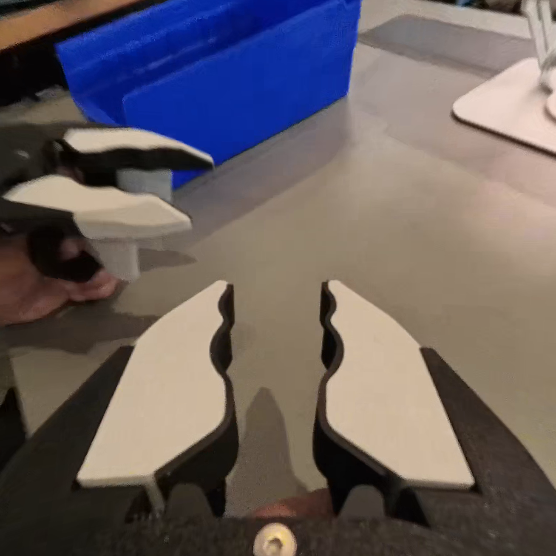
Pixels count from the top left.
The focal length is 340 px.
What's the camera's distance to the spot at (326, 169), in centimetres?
About 36.9 centimetres
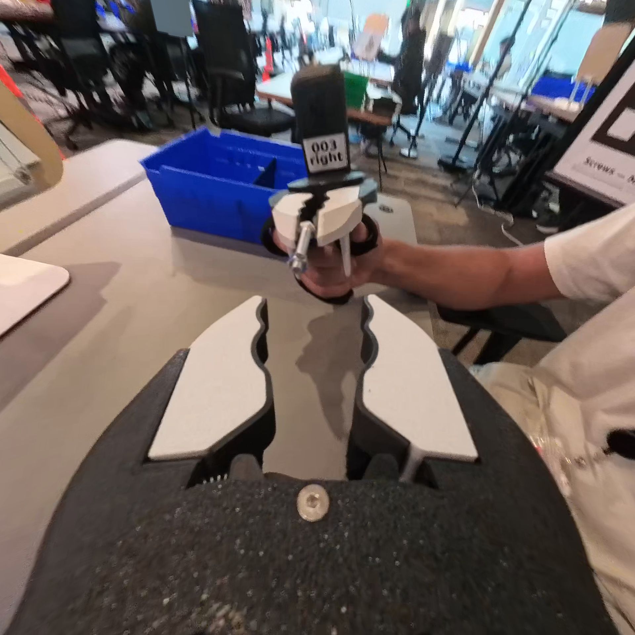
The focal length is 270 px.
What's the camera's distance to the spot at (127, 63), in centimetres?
About 268.6 centimetres
